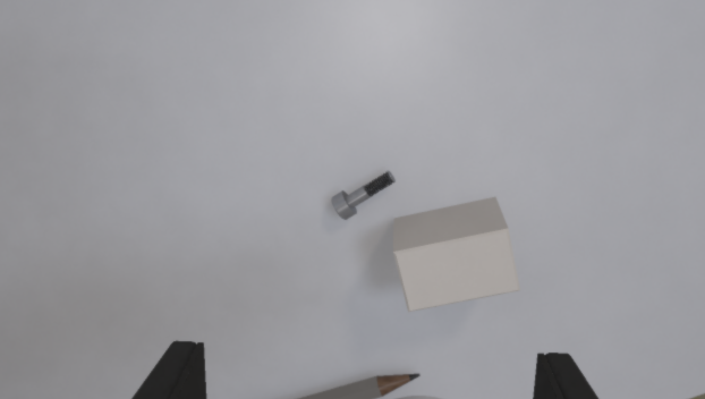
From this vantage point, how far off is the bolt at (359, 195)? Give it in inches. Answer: 11.8 inches
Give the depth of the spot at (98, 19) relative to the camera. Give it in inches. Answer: 11.5 inches
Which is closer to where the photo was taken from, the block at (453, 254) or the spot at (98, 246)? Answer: the block at (453, 254)
